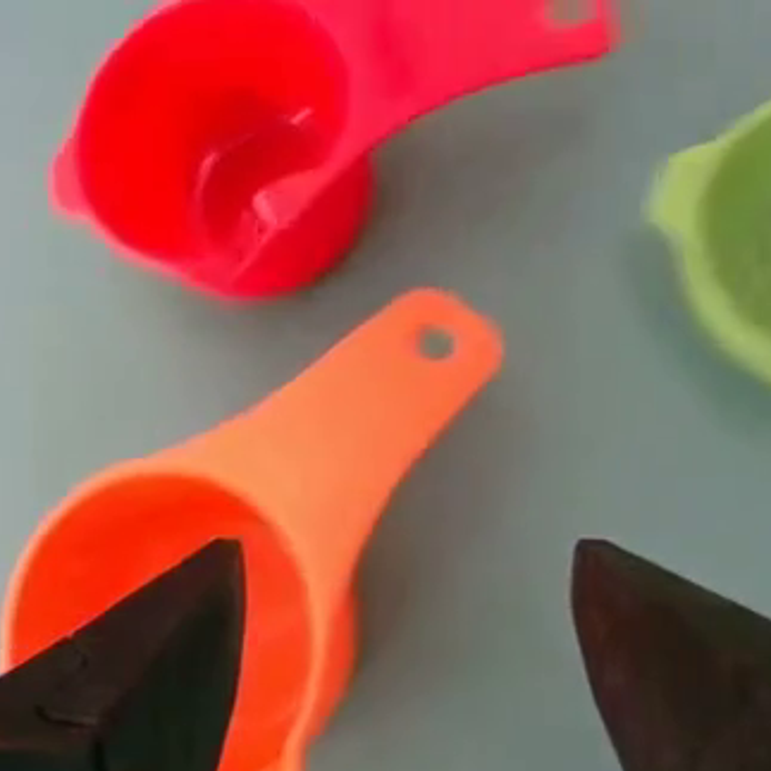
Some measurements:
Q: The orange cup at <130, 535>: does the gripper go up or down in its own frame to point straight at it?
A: down
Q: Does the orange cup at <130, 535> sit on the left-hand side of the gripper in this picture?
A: Yep.
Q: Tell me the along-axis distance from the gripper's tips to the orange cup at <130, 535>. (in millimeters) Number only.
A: 56
